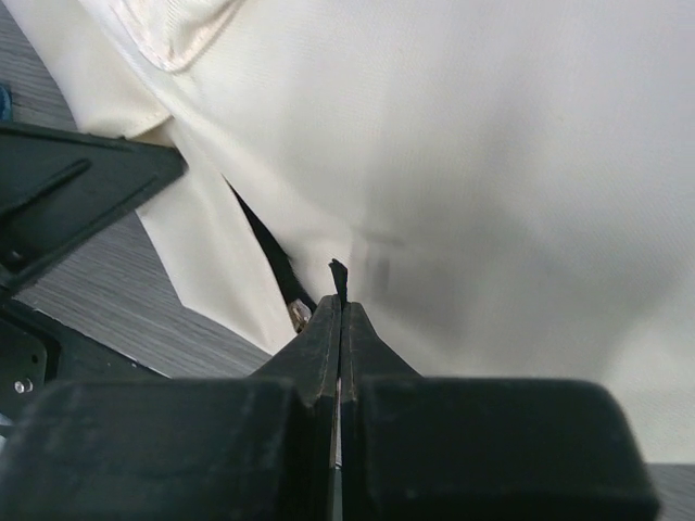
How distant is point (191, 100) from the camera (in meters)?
0.175

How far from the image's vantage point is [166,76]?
6.67 inches

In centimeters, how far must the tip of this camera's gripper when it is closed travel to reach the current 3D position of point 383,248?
4.4

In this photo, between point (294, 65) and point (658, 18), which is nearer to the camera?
point (658, 18)

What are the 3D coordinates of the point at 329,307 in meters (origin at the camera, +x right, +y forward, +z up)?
(-0.006, 0.136, -0.015)

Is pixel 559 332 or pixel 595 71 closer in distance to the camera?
pixel 595 71

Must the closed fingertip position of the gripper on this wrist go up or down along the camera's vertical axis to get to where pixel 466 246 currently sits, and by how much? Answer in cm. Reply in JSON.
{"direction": "up", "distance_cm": 2.3}

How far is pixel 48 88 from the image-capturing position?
25.7 centimetres

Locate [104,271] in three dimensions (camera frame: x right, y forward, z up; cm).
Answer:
(-15.1, 26.0, -0.7)

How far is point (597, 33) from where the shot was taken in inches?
5.36

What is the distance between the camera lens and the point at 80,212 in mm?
168

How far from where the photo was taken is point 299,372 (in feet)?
0.278

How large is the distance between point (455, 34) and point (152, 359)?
23.5 cm

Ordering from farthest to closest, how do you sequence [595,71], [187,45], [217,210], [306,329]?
[217,210] → [187,45] → [595,71] → [306,329]

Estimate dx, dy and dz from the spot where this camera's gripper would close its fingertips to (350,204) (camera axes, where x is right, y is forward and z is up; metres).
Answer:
(0.003, 0.029, 0.041)

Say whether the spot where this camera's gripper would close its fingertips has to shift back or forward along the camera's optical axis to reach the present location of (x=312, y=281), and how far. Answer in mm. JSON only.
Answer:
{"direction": "forward", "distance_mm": 51}

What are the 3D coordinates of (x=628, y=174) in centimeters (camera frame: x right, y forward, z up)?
(9.2, 13.9, 2.8)

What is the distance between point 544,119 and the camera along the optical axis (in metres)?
0.145

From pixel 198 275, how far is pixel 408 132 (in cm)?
11.8

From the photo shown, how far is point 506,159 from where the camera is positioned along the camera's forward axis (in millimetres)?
151

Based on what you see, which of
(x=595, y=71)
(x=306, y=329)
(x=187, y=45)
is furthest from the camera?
(x=187, y=45)

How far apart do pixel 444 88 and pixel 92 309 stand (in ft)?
0.810

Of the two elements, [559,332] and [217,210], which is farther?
[217,210]

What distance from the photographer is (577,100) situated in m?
0.141

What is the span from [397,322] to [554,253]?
0.071 meters

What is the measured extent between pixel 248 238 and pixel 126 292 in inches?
4.42
